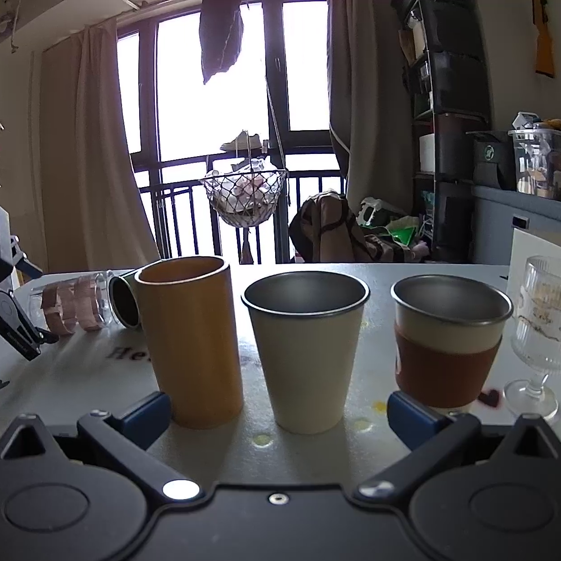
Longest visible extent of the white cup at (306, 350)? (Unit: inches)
4.7
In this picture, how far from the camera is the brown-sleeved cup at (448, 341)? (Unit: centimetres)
17.7
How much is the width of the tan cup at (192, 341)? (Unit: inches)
2.6
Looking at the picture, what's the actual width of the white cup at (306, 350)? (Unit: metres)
0.067
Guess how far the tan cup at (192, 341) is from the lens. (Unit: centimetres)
21.7
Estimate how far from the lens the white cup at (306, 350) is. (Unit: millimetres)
199
